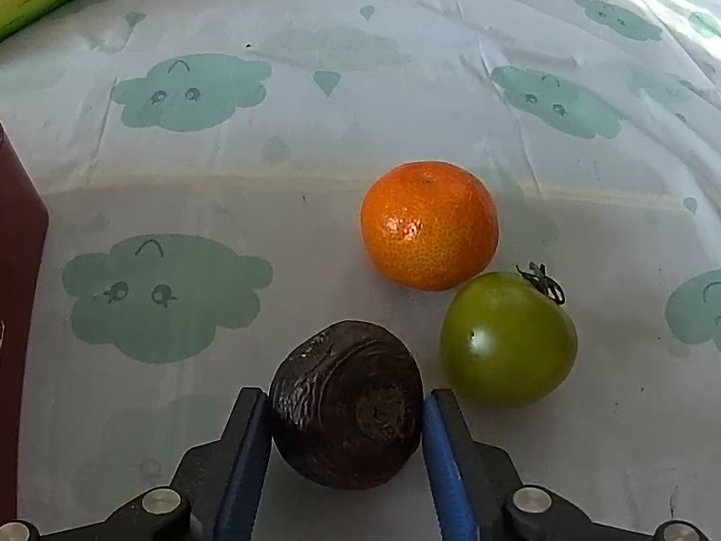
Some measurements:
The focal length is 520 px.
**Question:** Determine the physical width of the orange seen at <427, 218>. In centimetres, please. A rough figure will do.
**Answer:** 4 centimetres

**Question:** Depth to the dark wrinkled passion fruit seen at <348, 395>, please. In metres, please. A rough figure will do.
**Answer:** 0.11 metres

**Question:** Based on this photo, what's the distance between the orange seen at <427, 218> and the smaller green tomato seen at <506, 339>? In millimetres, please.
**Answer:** 39 millimetres

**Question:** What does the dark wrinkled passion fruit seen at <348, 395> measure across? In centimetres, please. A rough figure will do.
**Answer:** 3 centimetres

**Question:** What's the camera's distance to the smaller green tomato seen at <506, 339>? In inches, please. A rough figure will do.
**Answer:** 5 inches

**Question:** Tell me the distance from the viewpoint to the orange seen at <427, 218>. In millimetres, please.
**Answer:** 137 millimetres

